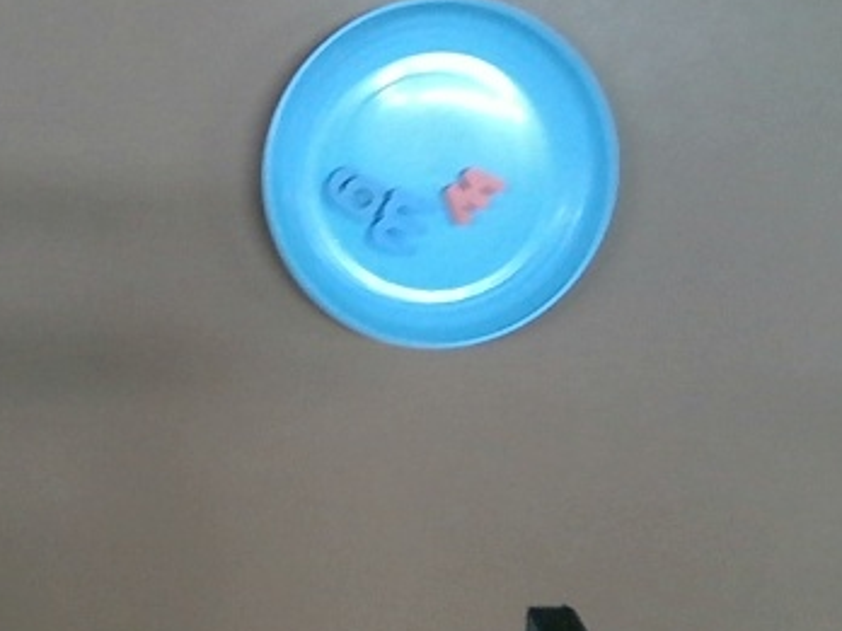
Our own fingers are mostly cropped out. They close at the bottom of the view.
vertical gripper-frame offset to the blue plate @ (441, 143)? Up by 0.095 metres.
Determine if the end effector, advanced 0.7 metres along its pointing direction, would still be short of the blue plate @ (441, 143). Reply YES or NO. NO.
